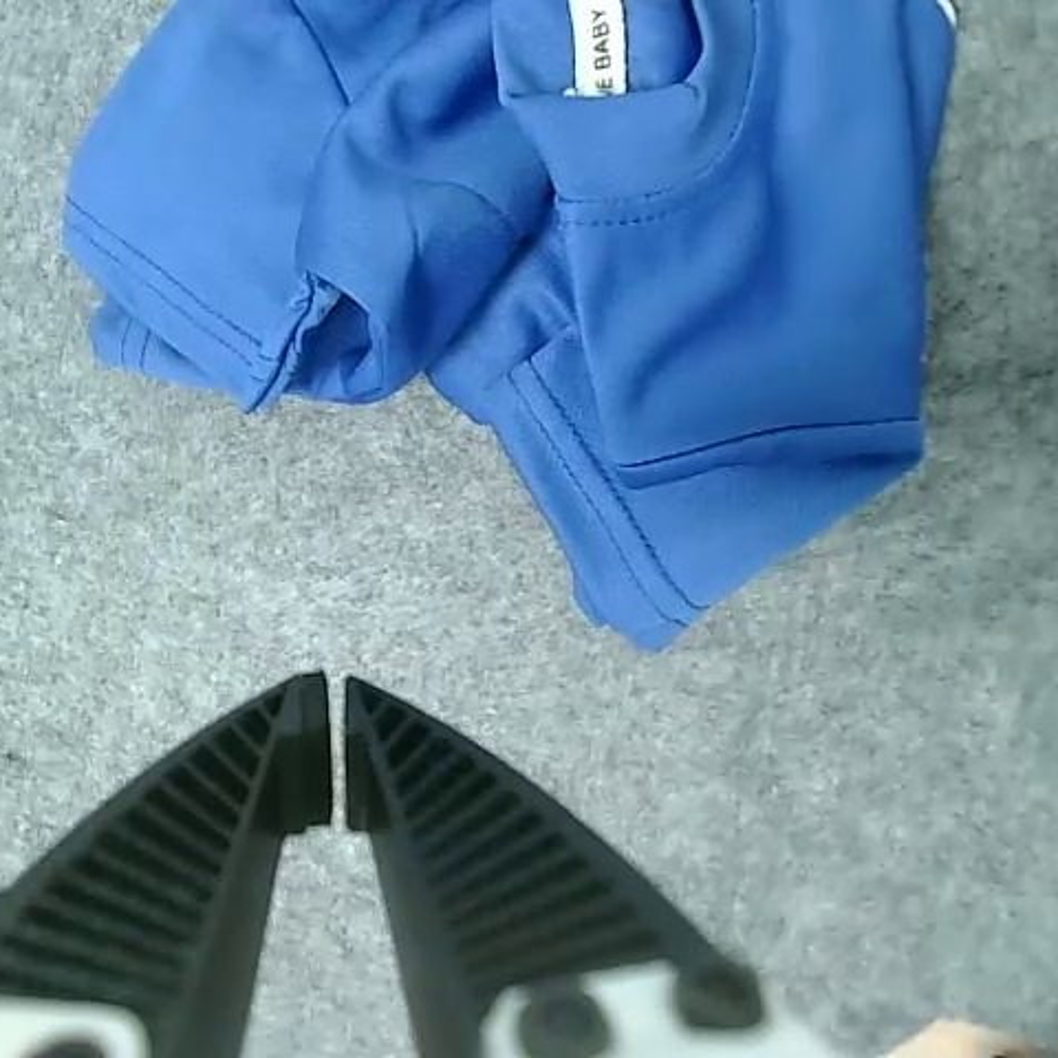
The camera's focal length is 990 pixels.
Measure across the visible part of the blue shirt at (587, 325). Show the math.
Physical size: about 21.3 cm
Endpoints: (93, 325), (926, 325)
Size in pixels = 926 - 93 = 833 px
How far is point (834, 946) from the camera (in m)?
0.24
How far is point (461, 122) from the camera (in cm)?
22.6
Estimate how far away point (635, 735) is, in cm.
25.9
